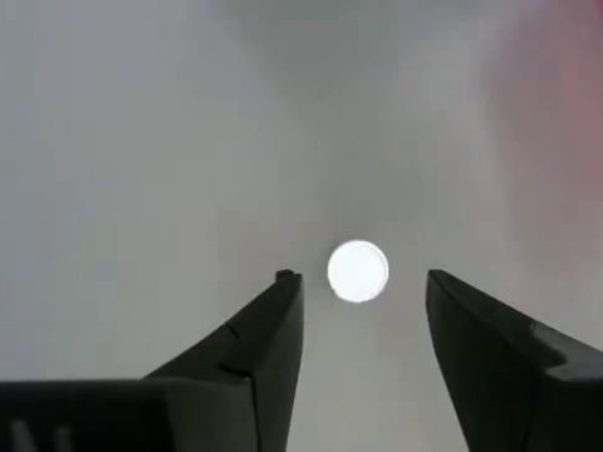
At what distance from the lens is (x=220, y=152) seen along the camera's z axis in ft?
0.776

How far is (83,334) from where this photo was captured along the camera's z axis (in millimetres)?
243

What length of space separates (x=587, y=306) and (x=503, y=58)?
0.503ft

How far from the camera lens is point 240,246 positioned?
0.775 ft

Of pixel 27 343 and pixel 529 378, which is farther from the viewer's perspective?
pixel 27 343

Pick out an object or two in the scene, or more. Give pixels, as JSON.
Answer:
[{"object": "white-capped bottle", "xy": [357, 273]}]

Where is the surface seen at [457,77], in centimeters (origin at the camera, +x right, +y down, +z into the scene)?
(9.1, -8.6, 22.7)

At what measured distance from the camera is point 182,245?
0.782 feet

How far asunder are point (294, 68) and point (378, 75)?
0.049 m

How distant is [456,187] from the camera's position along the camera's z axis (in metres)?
0.228

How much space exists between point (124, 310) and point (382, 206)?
15.8cm

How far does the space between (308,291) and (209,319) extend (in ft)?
0.192

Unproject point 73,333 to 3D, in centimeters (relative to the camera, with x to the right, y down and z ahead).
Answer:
(-12.9, 6.1, 24.3)

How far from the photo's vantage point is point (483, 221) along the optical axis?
22.7cm

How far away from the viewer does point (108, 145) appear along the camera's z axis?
24.1 cm

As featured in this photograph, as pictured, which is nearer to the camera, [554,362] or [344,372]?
[554,362]

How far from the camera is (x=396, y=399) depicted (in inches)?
9.12
